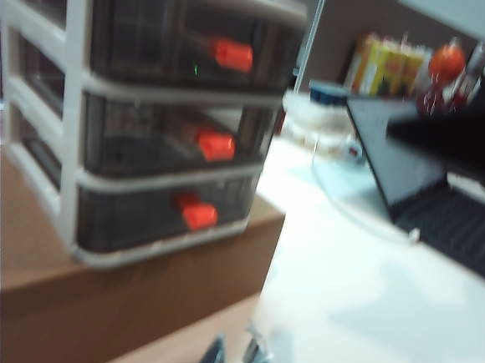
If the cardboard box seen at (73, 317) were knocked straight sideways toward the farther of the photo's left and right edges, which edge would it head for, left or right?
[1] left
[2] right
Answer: 2
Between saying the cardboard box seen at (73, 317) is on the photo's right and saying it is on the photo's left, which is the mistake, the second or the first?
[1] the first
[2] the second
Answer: 1
